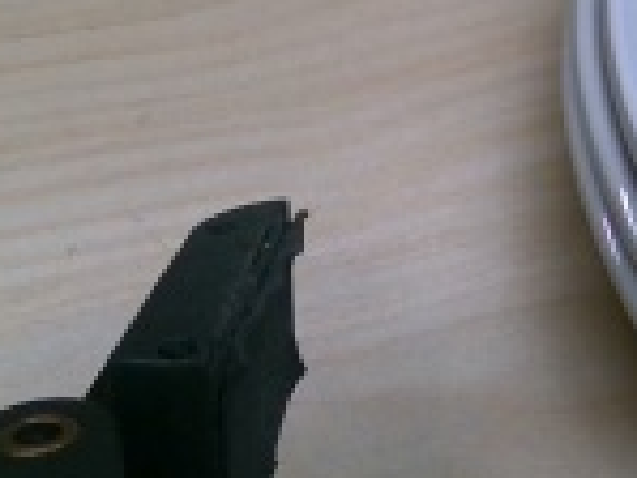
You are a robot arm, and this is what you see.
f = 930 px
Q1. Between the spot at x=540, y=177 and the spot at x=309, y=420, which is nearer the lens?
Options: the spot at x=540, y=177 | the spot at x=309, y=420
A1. the spot at x=309, y=420

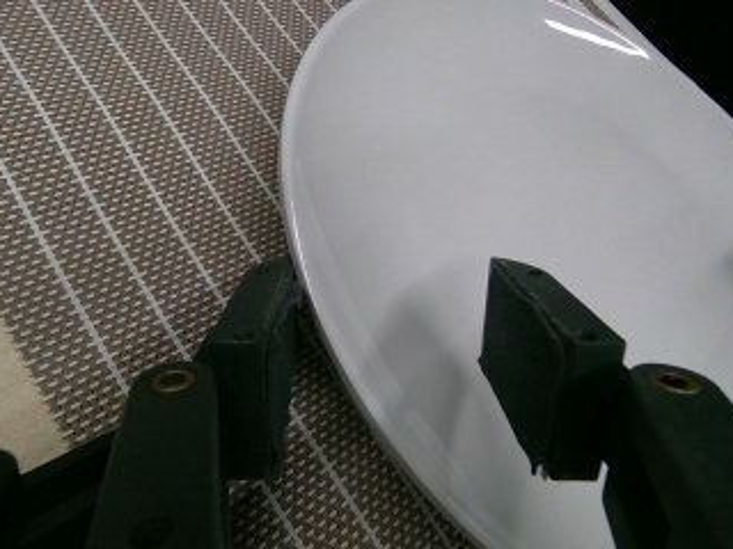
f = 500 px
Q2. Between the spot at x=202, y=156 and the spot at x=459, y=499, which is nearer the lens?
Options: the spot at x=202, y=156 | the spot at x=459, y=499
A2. the spot at x=459, y=499

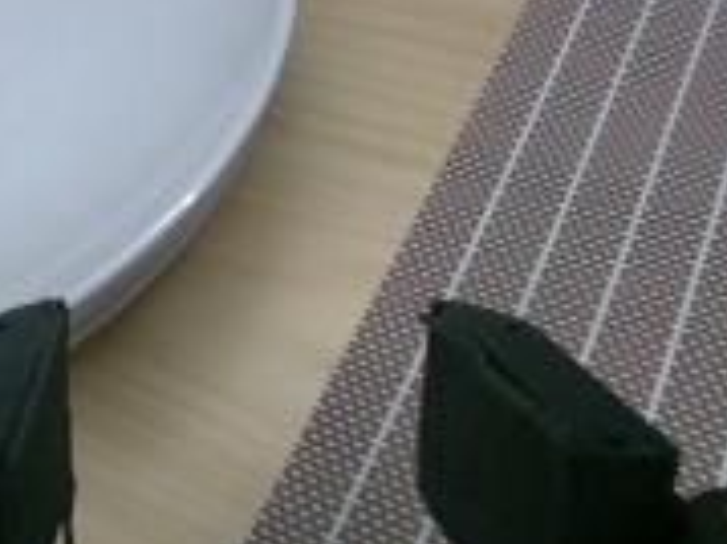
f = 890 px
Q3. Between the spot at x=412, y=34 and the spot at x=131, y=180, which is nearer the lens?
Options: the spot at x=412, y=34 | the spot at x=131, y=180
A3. the spot at x=131, y=180

